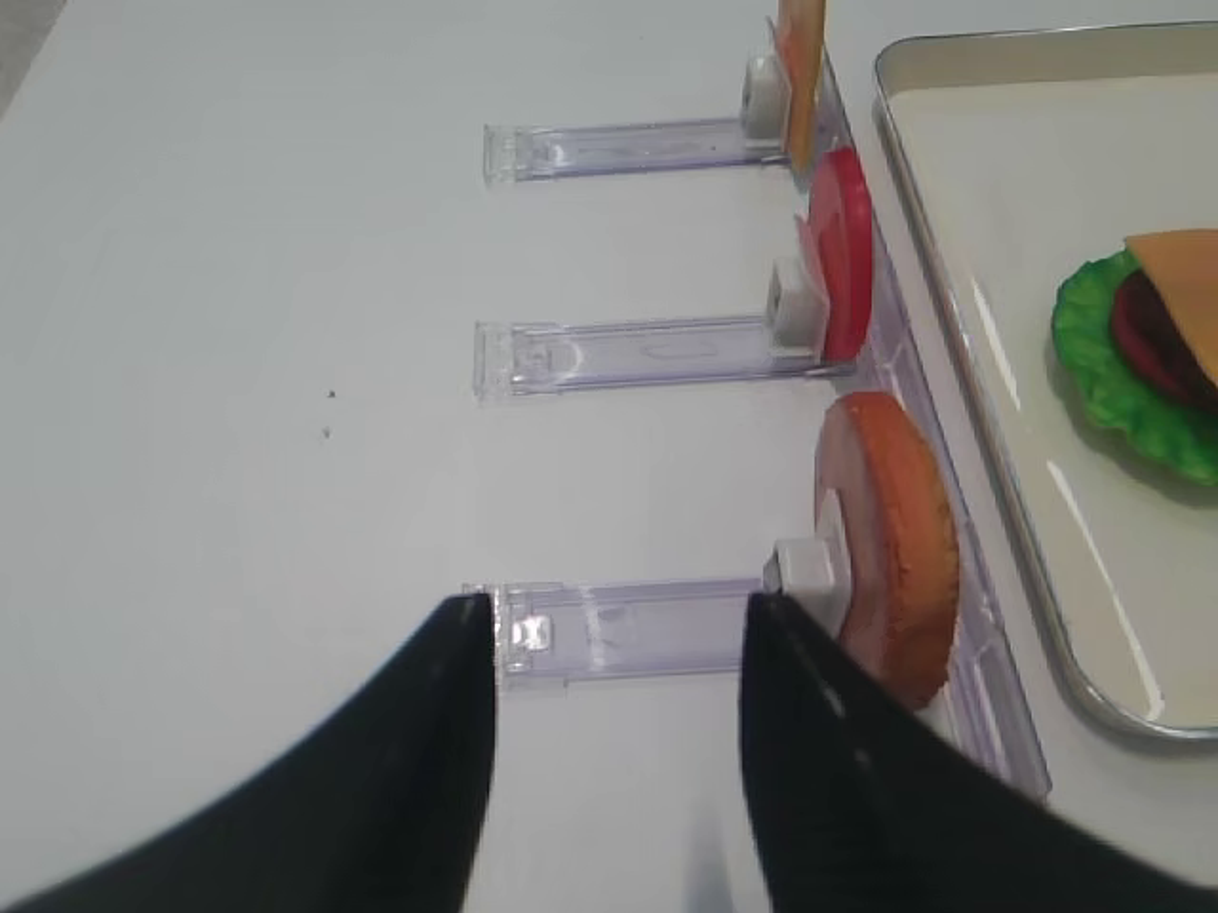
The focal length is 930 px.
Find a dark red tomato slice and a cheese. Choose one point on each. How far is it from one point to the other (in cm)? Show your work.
Dark red tomato slice: at (834, 236), depth ≈ 34.5 cm
Cheese: at (1177, 261), depth ≈ 35.5 cm
Gap across the image ≈ 13.1 cm
Depth gap = 35.5 - 34.5 = 1.0 cm
Straight-line distance = √(gap across the image² + depth gap²) = √(13.1² + 1.0²) = 13.1 cm
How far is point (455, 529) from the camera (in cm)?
35.3
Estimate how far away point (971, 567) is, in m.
0.334
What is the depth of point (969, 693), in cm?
30.6
